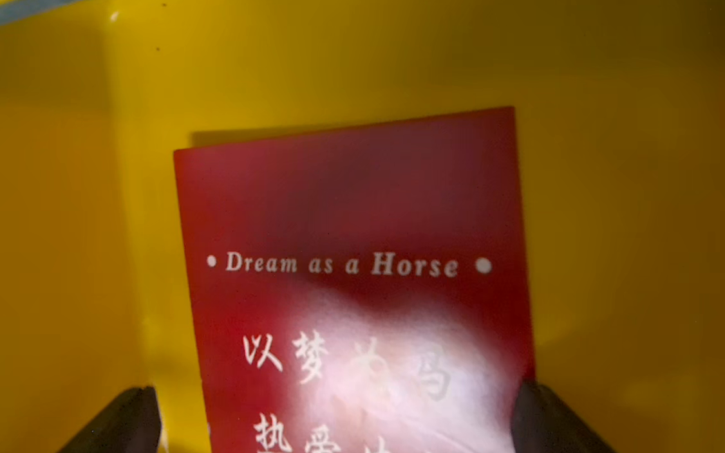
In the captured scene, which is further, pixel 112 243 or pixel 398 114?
pixel 112 243

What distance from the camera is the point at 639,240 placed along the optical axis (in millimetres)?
89

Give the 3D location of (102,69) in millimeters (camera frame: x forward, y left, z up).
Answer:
(123, 80, 45)

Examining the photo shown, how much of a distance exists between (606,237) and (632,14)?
0.040 meters

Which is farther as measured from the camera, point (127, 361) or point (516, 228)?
point (127, 361)

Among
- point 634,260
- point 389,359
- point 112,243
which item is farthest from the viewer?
point 112,243

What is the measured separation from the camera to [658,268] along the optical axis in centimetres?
8.9

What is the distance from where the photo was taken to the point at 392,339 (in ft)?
0.363

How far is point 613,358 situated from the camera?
0.096 meters

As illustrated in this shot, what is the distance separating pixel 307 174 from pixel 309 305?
0.106 feet

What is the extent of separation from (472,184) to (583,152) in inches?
0.88

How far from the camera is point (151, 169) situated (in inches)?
5.07

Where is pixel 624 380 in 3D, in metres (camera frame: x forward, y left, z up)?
(0.096, -0.052, -0.028)

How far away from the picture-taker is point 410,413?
0.112 metres

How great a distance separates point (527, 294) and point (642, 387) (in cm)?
2.6

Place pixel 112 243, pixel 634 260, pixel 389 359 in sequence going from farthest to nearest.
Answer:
pixel 112 243, pixel 389 359, pixel 634 260

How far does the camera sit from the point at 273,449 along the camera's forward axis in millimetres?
130

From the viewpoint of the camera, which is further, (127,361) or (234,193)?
(127,361)

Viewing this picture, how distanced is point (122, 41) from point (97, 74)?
0.012m

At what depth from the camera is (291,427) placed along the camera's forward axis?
0.414 ft

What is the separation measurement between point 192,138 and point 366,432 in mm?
88

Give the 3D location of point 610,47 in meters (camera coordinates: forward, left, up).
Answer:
(0.083, -0.048, 0.032)

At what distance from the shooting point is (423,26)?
9.4 centimetres
